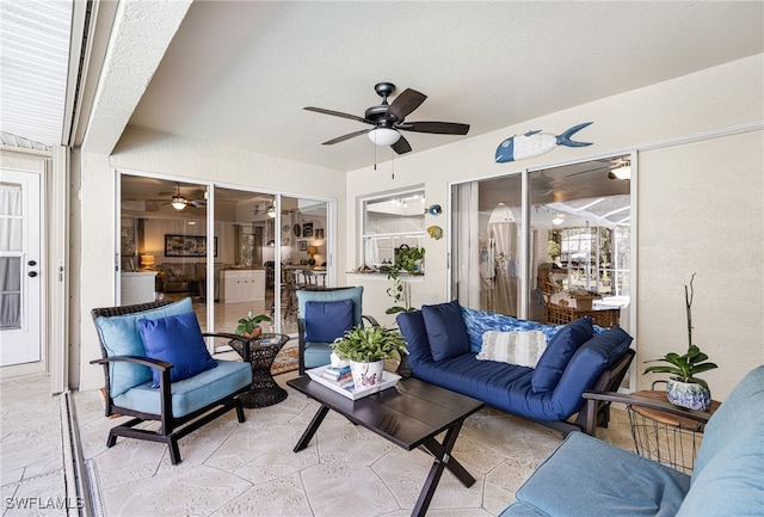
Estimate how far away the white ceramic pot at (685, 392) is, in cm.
176.8
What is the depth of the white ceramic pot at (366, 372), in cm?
214.1
